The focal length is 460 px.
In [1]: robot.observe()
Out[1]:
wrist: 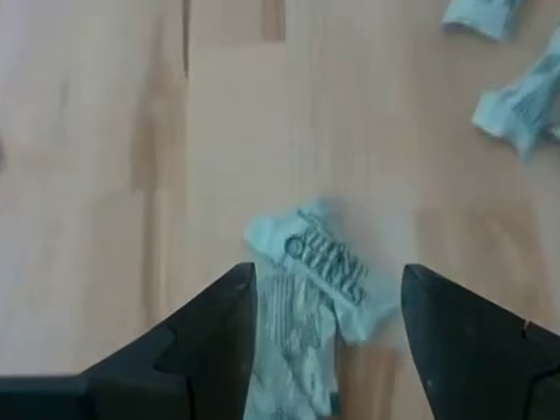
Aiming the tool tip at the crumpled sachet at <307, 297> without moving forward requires 4 millimetres left and 28 millimetres down.
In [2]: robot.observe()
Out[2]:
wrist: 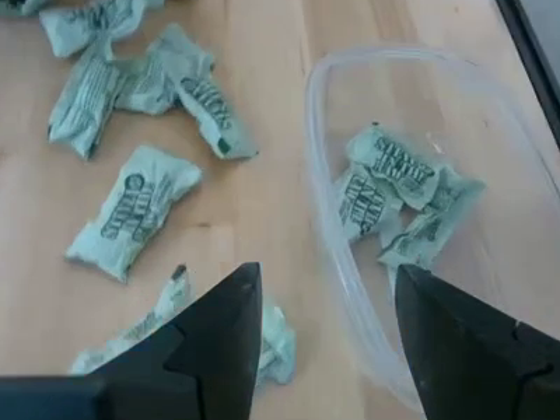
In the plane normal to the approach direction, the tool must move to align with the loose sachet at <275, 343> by 16 millimetres left and 50 millimetres down.
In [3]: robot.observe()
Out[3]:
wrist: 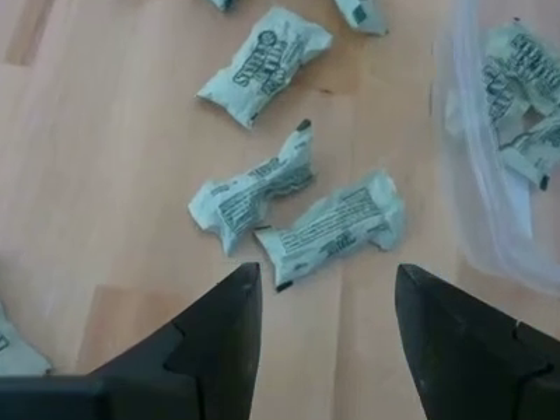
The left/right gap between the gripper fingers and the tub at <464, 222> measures 61 millimetres right.
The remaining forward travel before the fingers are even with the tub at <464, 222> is 75 millimetres.
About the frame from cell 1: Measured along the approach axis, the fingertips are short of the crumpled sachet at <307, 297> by 40 millimetres.
